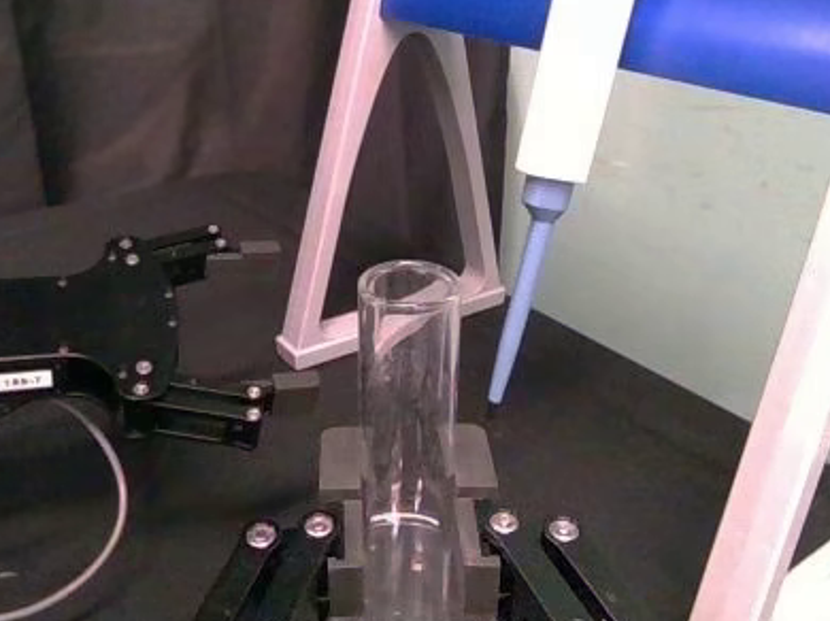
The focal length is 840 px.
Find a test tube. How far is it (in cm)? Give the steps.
Pixel: (409, 385)
Opposite edges: (361, 442), (455, 440)
Apparent size = √((455 − 361)² + (442 − 440)²) = 94 px
True size ≈ 1.6 cm
Depth = focal length × true size / apparent size = 840 × 1.6 / 94 = 14.3 cm
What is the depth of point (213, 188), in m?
0.797
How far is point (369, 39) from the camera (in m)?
0.465
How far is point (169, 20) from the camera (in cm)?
76.7
